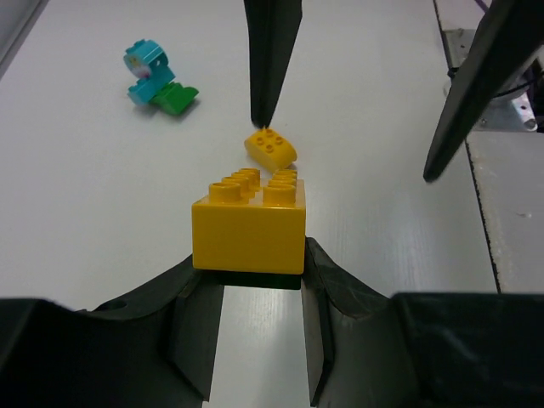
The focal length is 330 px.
Input: What depth does the camera see pixel (x=174, y=377) at?
Options: 50 mm | 77 mm
Output: 77 mm
Input: Camera-wise, pixel (x=245, y=198) or pixel (x=233, y=138), which is closer?
Options: pixel (x=245, y=198) | pixel (x=233, y=138)
Output: pixel (x=245, y=198)
Input: From where this photo was taken, how far away is pixel (x=108, y=30)?
Options: 563 mm | 310 mm
Output: 563 mm
